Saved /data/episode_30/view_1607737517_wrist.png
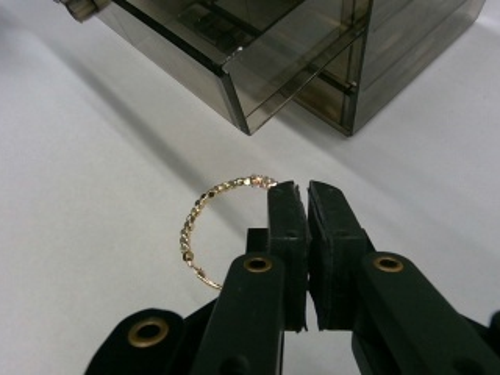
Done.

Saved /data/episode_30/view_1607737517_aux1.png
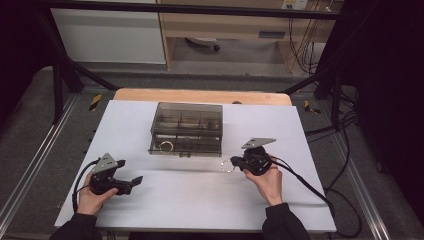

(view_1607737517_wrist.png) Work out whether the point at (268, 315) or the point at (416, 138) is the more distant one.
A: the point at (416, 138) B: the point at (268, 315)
A: the point at (416, 138)
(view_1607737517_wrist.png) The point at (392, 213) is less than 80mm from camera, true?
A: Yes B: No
B: No
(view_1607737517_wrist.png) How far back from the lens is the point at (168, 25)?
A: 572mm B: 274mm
B: 274mm
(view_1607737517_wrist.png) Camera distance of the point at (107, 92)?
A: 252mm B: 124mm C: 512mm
A: 252mm
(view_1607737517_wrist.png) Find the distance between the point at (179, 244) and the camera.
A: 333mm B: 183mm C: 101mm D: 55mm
B: 183mm
